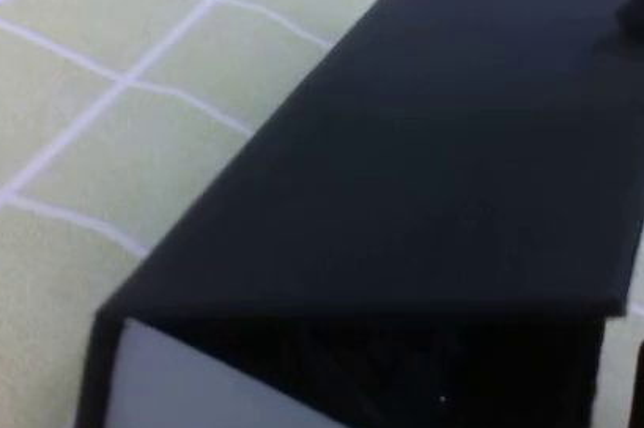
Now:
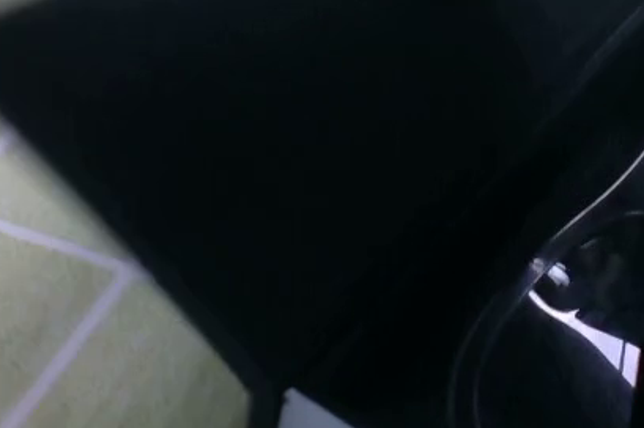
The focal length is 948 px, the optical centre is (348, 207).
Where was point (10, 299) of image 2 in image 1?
out of view
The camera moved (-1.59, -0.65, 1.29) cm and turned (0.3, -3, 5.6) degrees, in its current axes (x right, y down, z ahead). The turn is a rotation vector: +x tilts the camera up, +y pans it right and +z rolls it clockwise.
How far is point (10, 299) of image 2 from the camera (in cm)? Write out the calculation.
In image 1: out of view, so can't triangulate
Depth ~ 16.4 cm
